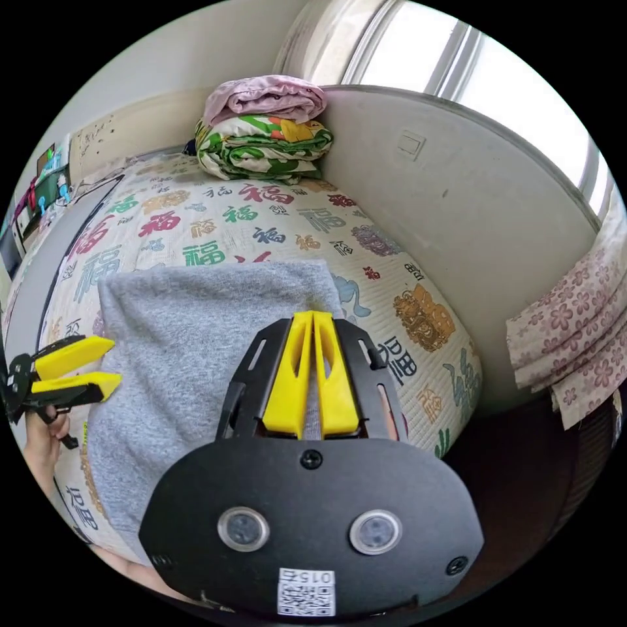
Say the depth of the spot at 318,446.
Approximately 4.8 cm.
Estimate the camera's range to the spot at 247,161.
Approximately 67.8 cm.
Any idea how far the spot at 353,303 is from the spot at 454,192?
Approximately 55.0 cm.
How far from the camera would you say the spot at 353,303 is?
Approximately 45.6 cm.
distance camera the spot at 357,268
Approximately 53.8 cm.
